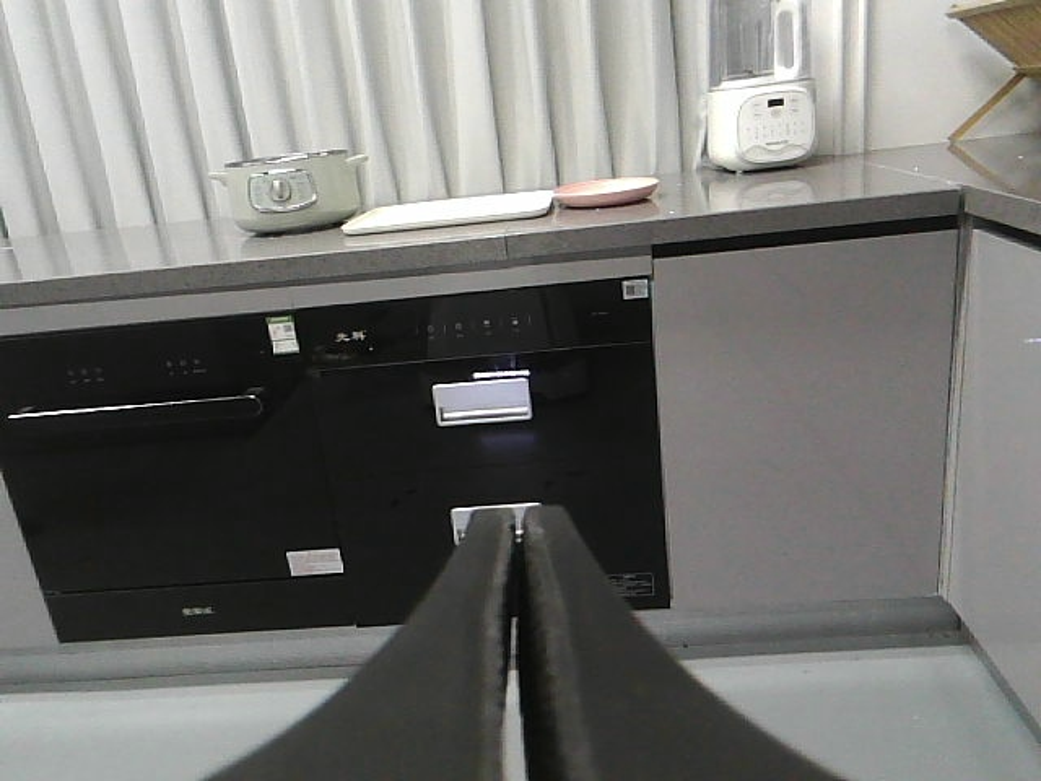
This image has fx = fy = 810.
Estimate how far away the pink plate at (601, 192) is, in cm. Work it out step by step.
Actual size ~ 17.8 cm
Edges: (555, 197), (656, 188)
Size in pixels = sqrt((656 - 555)**2 + (197 - 188)**2) = 101 px
Depth = focal length * actual size / size in pixels = 810 * 17.8 / 101 = 142.8 cm
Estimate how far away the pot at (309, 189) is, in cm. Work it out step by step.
Actual size ~ 23.8 cm
Edges: (230, 200), (357, 183)
Size in pixels = sqrt((357 - 230)**2 + (200 - 183)**2) = 128 px
Depth = focal length * actual size / size in pixels = 810 * 23.8 / 128 = 150.6 cm
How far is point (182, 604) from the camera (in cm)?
154.5
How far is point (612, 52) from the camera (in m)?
1.78
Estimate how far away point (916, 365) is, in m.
1.30
